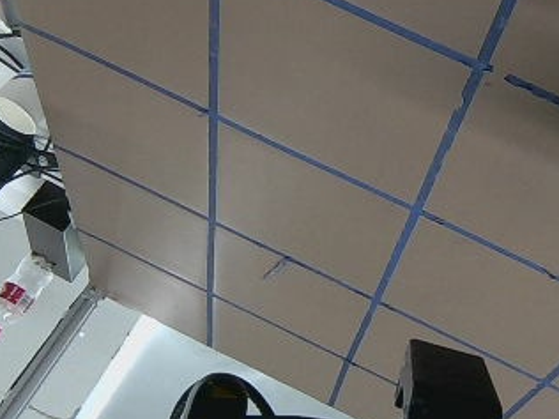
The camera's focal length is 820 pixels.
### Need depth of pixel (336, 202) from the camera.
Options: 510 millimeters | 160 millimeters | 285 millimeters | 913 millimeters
913 millimeters

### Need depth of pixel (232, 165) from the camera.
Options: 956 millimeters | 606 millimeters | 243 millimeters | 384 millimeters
956 millimeters

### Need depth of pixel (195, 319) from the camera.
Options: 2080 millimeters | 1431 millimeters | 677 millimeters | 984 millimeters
1431 millimeters

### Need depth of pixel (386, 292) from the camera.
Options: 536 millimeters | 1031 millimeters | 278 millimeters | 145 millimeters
1031 millimeters

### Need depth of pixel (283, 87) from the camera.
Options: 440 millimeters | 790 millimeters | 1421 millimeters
790 millimeters

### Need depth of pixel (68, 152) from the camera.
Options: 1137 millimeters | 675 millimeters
1137 millimeters

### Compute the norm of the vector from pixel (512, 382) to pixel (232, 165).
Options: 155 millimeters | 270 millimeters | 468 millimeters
468 millimeters

